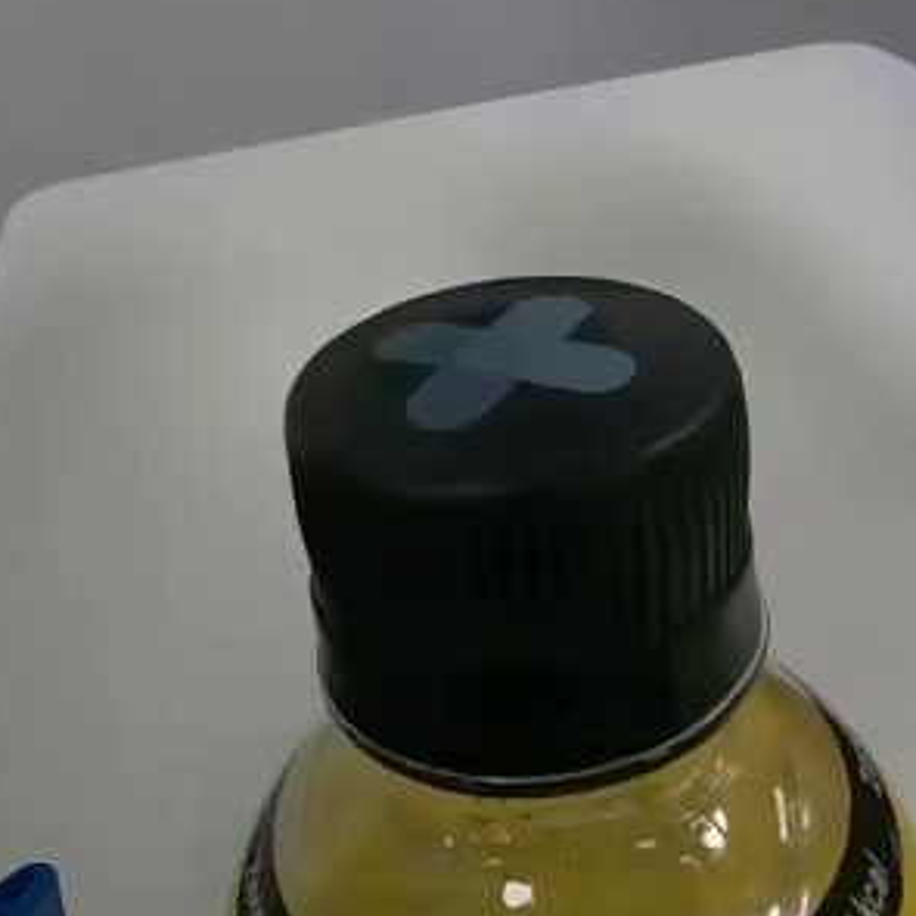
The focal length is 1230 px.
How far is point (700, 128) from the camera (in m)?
0.758
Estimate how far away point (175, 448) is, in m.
0.494
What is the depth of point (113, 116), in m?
1.559
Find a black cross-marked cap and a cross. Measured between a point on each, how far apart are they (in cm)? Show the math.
Black cross-marked cap: at (529, 529), depth: about 6.8 cm
Cross: at (467, 377), depth: about 7.6 cm
Difference across the image: about 1.0 cm
Depth difference = 7.6 - 6.8 = 0.8 cm
Total distance = sqrt(difference across the image^2 + depth difference^2) = sqrt(1.0^2 + 0.8^2) = 1.3 cm
